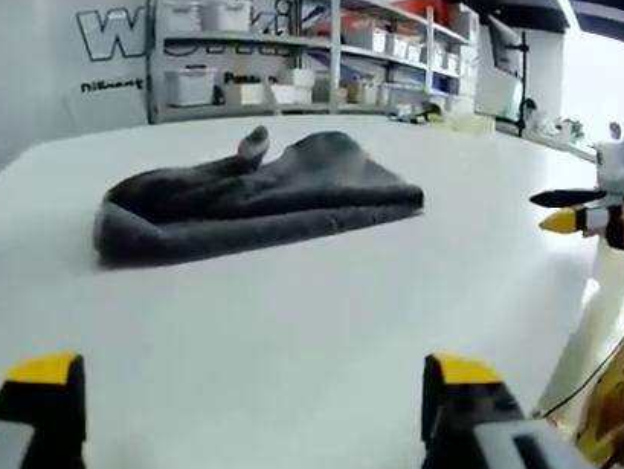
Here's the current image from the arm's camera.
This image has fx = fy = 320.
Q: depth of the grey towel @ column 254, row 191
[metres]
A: Roughly 0.324 metres.
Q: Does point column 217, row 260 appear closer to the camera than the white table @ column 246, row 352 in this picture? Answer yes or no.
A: no
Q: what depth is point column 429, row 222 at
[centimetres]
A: Maybe 38.1 centimetres.
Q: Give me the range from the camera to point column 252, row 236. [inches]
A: Somewhere near 11.6 inches.
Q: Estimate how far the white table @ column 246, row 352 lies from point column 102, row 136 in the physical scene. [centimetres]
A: Best guess: 96.0 centimetres.
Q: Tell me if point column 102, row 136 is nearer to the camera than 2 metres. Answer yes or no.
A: yes
